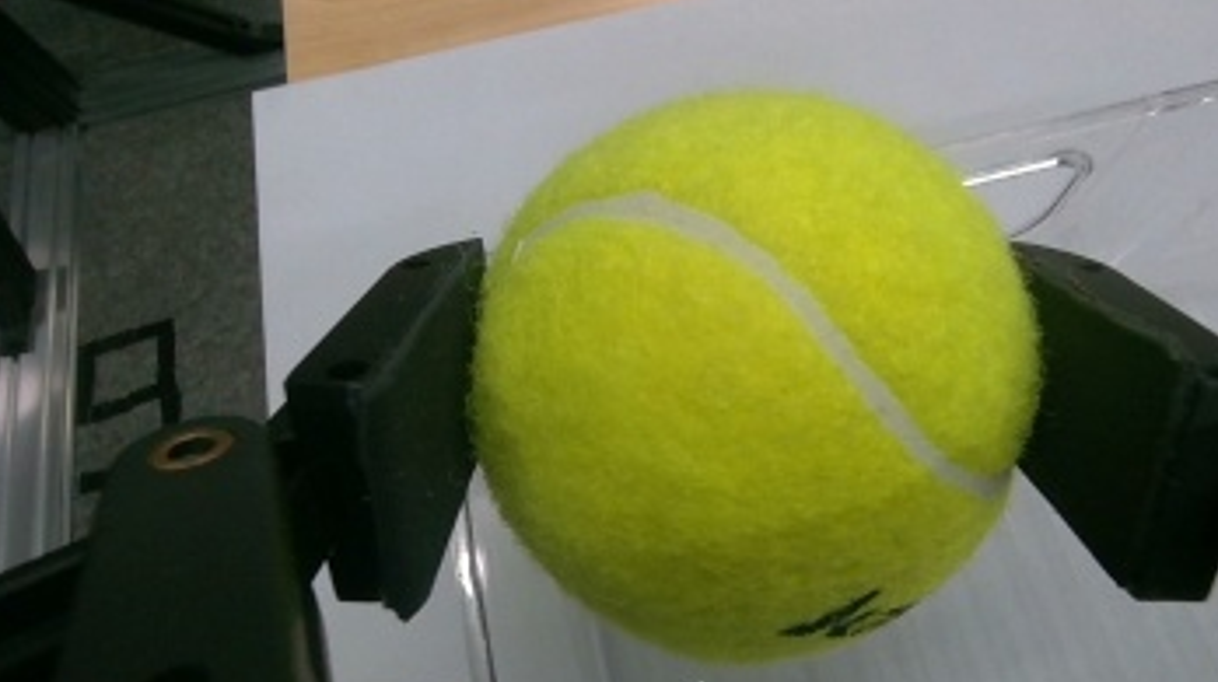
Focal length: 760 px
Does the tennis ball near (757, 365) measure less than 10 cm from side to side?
yes
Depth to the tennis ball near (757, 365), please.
76 mm
